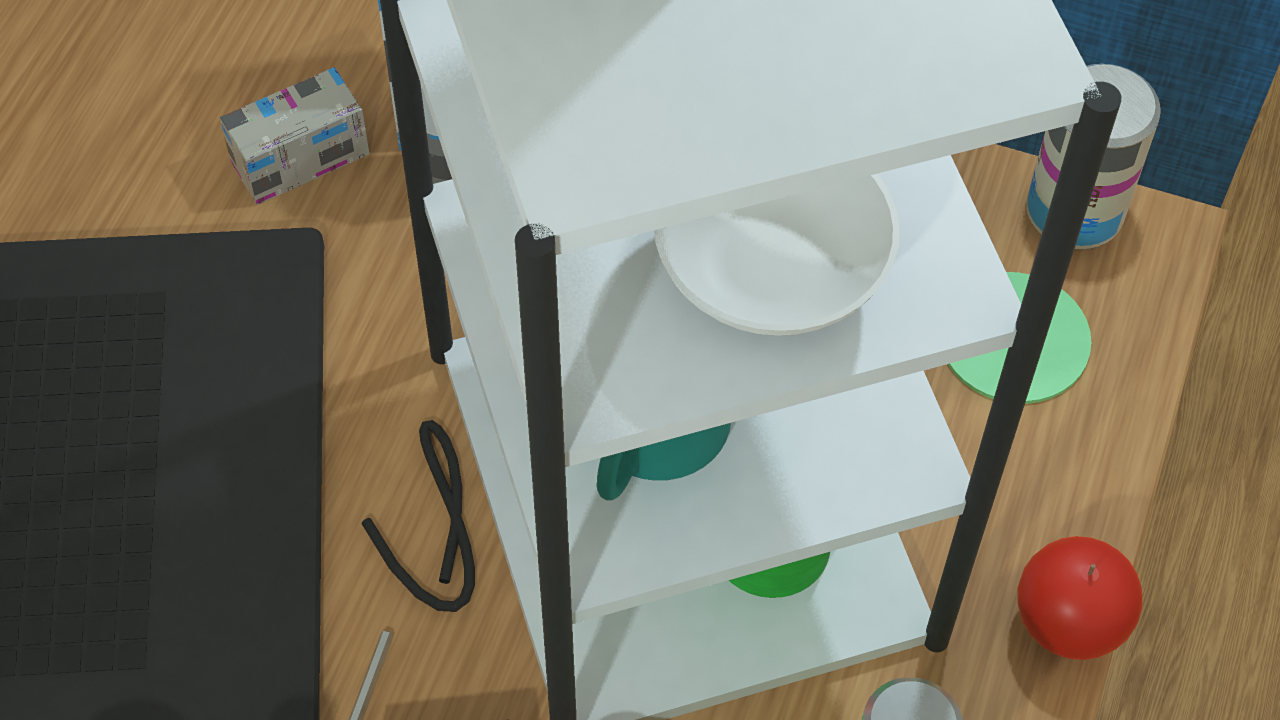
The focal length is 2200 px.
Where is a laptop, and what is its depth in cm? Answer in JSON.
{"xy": [161, 476], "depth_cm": 135.9}
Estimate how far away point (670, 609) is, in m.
1.31
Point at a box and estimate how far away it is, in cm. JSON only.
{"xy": [295, 135], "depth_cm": 144.5}
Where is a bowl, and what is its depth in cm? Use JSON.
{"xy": [787, 257], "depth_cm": 102.6}
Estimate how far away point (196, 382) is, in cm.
139.4
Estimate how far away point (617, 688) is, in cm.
128.8
